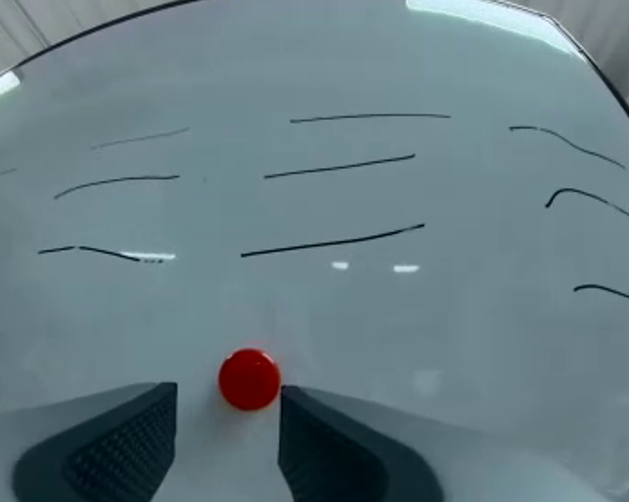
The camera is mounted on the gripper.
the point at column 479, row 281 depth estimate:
0.149 m
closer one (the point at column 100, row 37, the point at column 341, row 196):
the point at column 341, row 196
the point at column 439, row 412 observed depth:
0.121 m
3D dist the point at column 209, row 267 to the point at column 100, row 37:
0.493 m
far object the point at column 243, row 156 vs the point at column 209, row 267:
the point at column 243, row 156
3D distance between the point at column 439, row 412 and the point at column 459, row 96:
0.226 m
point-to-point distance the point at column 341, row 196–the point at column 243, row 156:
0.071 m
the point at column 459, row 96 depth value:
0.213 m
